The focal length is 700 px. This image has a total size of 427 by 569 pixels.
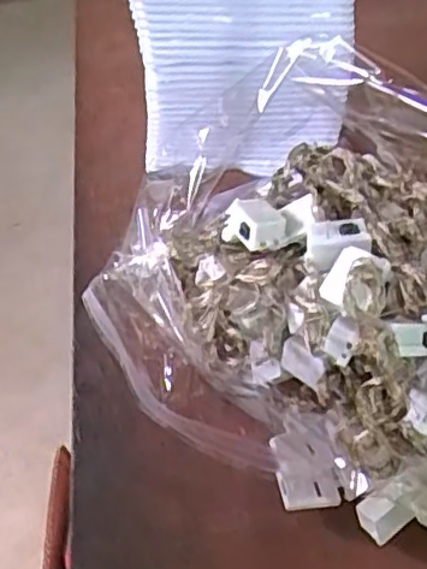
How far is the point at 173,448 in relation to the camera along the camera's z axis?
354 mm

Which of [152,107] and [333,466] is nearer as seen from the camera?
[333,466]

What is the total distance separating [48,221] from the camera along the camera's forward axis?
1.46m

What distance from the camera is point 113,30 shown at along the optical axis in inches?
24.49

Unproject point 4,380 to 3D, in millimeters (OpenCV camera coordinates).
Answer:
(-380, 174, 1261)

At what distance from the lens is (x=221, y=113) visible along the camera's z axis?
44.5 cm

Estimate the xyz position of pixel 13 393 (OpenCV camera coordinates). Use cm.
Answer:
(-35.6, 19.5, 124.0)

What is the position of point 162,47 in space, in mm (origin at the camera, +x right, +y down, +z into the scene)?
(-31, -143, 417)

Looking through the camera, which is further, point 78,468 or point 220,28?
point 220,28

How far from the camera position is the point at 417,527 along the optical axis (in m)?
0.33

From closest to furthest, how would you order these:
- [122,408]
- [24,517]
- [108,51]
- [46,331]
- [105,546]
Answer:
[105,546]
[122,408]
[108,51]
[24,517]
[46,331]

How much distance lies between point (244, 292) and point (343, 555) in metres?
0.13

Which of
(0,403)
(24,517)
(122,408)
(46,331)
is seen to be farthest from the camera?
(46,331)

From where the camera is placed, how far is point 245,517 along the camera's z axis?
33.2 cm

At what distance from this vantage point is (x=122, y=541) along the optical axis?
328 mm

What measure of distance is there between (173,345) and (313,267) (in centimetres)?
8.4

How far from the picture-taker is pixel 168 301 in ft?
1.15

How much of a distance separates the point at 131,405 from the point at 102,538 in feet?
0.22

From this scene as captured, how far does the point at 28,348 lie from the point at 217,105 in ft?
3.21

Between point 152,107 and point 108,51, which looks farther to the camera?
point 108,51

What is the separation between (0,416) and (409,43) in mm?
923

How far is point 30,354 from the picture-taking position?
131.2 centimetres

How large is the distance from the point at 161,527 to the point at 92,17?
482 millimetres
